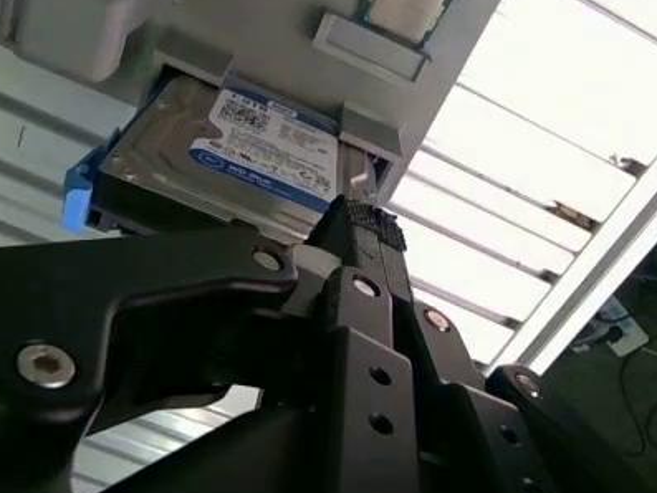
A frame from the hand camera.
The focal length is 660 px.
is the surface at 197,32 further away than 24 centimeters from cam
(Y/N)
Y.
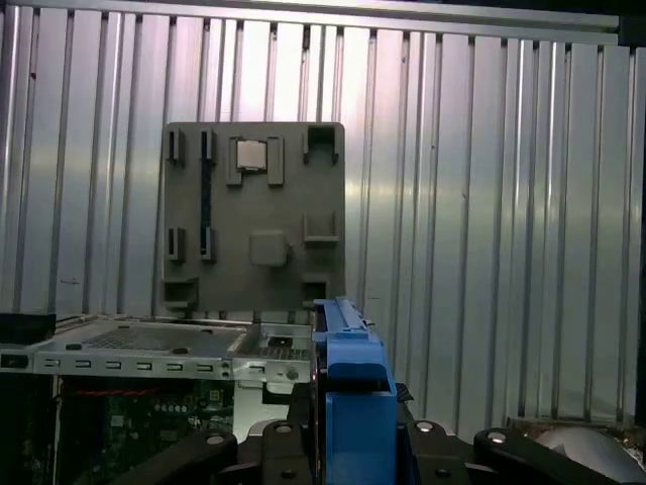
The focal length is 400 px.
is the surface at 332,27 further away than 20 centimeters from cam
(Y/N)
Y.
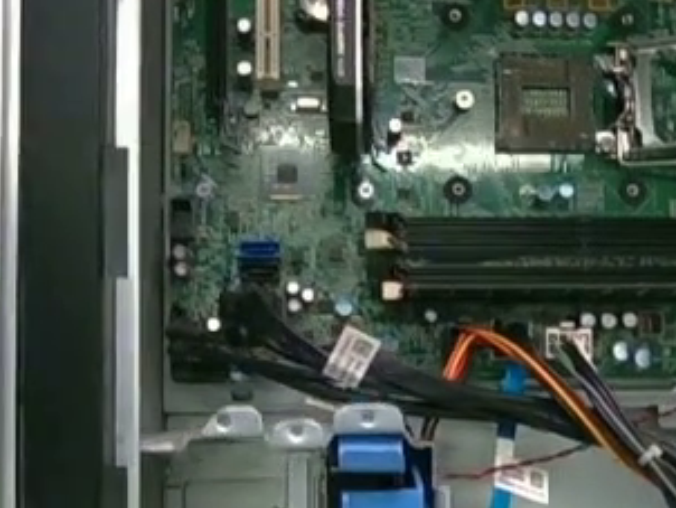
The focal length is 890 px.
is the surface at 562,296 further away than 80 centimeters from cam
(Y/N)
N.
